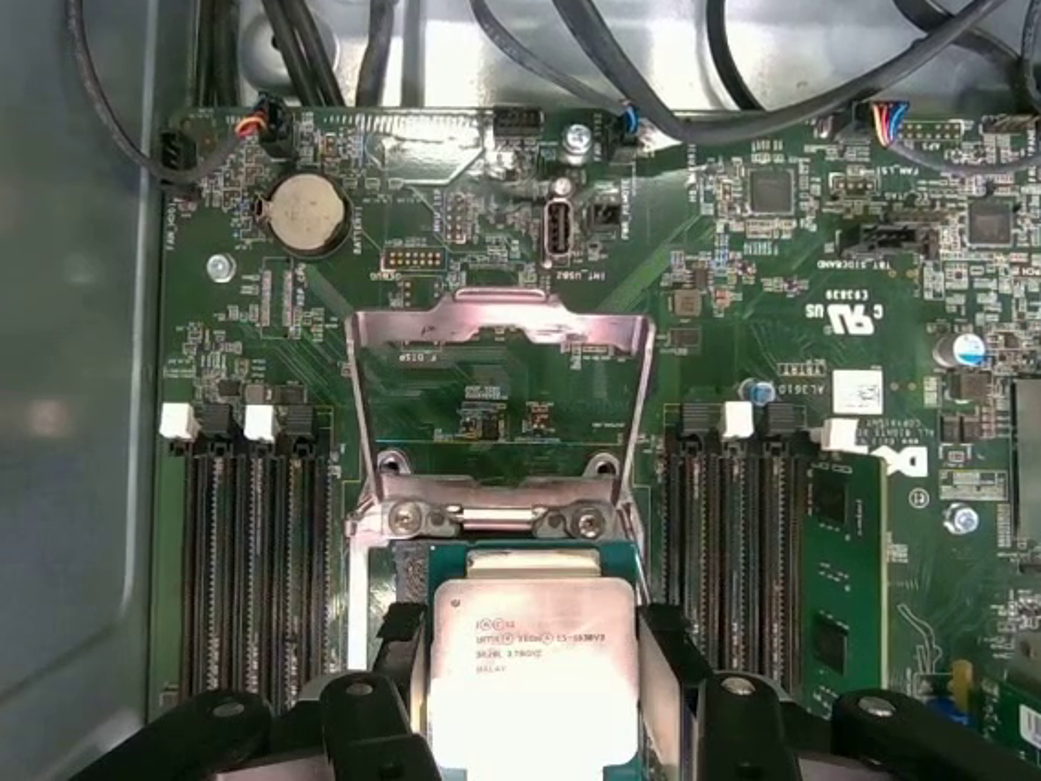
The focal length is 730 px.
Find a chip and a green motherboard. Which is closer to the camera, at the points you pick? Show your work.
Chip: pixel (992, 217), depth ≈ 19.1 cm
Green motherboard: pixel (842, 543), depth ≈ 16.7 cm
Comparison: 16.7 < 19.1
Closer: green motherboard
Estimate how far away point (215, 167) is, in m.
0.18
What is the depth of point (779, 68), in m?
0.21
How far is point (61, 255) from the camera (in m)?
0.15
